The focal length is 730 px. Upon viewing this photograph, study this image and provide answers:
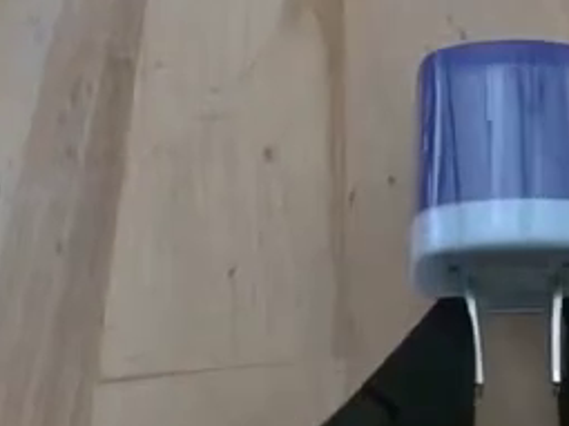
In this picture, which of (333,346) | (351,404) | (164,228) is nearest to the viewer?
(351,404)

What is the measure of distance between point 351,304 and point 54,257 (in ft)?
0.214

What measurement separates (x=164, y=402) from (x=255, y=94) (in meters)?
0.066

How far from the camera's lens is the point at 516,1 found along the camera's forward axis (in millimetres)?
148

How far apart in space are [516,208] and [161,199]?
8.3 cm

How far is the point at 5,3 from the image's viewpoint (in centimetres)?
20.2

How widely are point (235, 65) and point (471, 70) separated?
0.071 m

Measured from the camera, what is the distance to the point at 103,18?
0.616 ft

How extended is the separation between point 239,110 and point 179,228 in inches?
1.13

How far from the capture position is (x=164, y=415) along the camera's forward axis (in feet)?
0.453

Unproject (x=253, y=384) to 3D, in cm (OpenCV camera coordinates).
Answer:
(-0.5, 3.1, 13.4)

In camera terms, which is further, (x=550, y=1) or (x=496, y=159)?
(x=550, y=1)

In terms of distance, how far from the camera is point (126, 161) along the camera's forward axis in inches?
6.57

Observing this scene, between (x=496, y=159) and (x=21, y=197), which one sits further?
(x=21, y=197)

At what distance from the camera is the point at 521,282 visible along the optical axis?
10.6 cm

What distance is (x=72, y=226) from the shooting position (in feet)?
0.539

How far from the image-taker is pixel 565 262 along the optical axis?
99 millimetres

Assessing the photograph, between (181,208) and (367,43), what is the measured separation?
0.172 feet

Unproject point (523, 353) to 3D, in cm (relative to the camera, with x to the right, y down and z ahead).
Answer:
(4.0, 2.4, 11.8)

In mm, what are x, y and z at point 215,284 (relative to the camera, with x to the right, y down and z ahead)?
(-12, 14, 146)

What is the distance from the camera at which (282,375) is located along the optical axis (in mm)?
133

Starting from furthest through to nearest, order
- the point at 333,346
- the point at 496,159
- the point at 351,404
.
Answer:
the point at 333,346
the point at 496,159
the point at 351,404

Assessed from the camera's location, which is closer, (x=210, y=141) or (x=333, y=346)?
(x=333, y=346)
